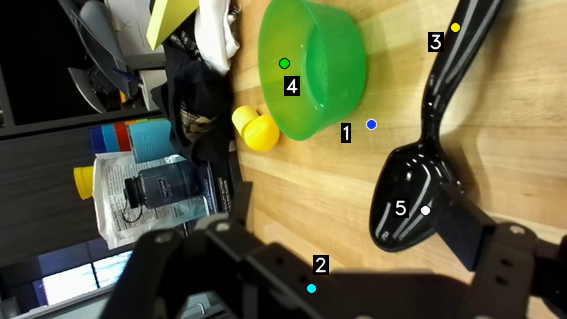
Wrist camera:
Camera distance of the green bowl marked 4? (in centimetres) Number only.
32.6
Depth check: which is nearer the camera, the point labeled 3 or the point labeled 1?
point labeled 3
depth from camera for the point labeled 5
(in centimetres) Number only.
21.1
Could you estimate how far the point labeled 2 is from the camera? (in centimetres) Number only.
7.8
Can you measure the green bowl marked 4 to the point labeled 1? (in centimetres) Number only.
11.4
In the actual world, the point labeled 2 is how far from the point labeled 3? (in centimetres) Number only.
15.4
